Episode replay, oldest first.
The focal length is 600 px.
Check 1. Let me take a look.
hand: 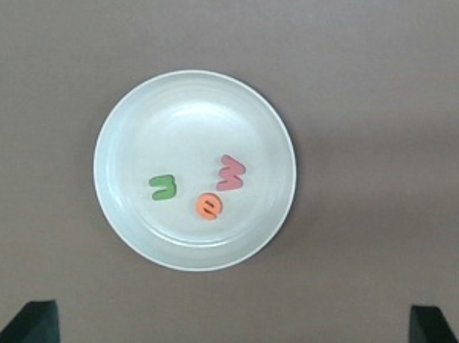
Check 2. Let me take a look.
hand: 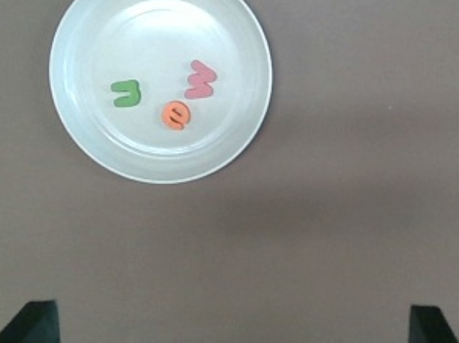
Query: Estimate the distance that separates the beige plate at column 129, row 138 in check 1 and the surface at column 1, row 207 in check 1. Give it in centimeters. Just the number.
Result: 16.0
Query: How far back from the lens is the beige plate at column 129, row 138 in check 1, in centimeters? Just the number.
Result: 60.8
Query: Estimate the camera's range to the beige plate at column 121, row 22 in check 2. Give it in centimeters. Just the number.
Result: 54.0
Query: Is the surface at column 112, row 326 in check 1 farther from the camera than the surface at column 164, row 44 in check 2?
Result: yes
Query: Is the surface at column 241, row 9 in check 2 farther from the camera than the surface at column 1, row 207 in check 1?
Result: no
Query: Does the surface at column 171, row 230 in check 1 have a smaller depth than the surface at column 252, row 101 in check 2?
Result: no
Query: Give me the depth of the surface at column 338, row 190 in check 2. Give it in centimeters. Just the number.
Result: 56.8
